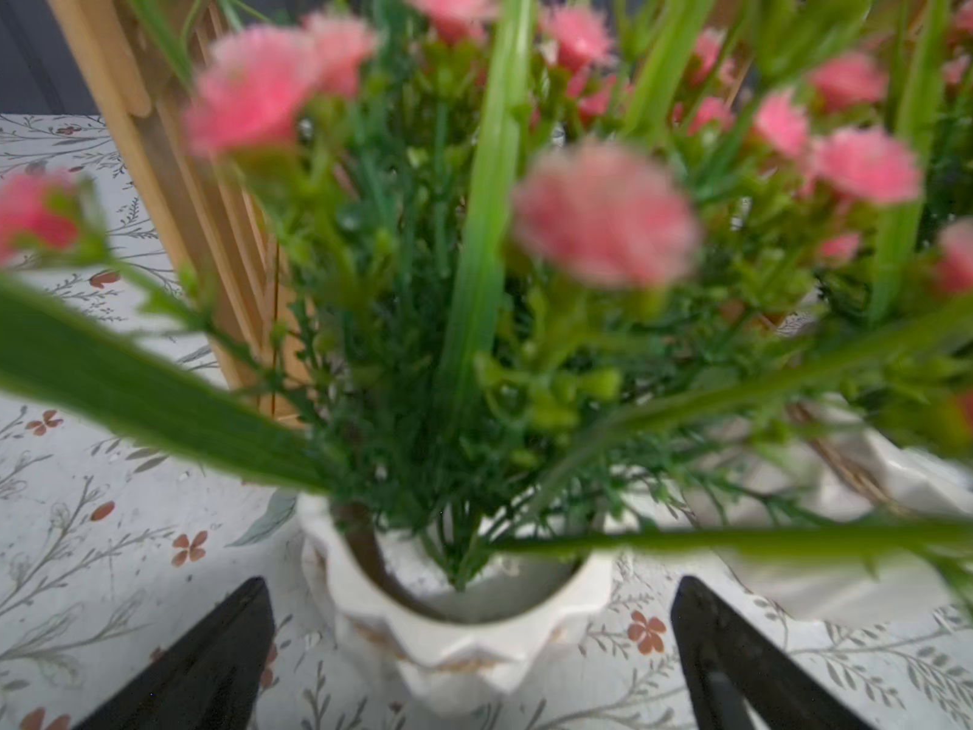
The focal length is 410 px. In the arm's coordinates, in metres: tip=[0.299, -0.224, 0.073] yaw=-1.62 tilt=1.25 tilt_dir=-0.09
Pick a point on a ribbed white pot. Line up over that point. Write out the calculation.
Ribbed white pot: pixel (460, 665)
Going straight down, the gripper lands at: (446, 657)
Error right in the image ≈ -0.002 m
Error up in the image ≈ -0.013 m
Image right, in the arm's axes = (cos(yaw), sin(yaw)) = (cos(-1.62), sin(-1.62)) = (-0.049, -0.999)
Image up, in the arm's axes = (-sin(yaw), cos(yaw)) = (0.999, -0.049)
Move = error right · image right + error up · image up = -0.002 · (-0.049, -0.999) + (-0.013) · (0.999, -0.049) = (-0.013, 0.003) m
Goal = tip + move = (0.299, -0.224) + (-0.013, 0.003) = (0.286, -0.221) m
Distance to move = √((-0.013)² + 0.003²) = 0.013 m
Lined up before moving (within 0.02 m)? 0.013 < 0.02, so yes
